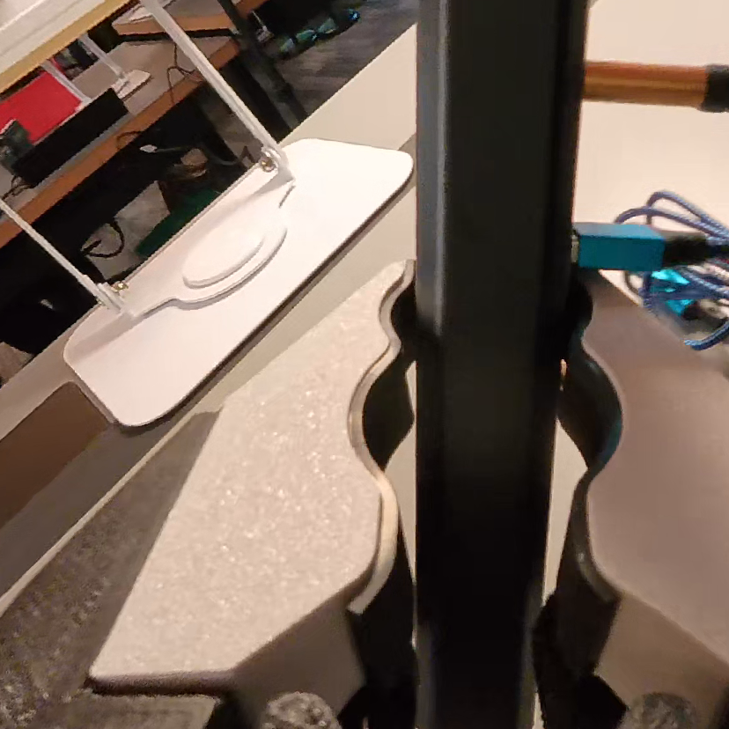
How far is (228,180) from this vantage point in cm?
219.1

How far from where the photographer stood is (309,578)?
7.5cm

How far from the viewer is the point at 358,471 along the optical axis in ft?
0.285

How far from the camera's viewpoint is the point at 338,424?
3.70 inches

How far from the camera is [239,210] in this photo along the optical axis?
494 mm
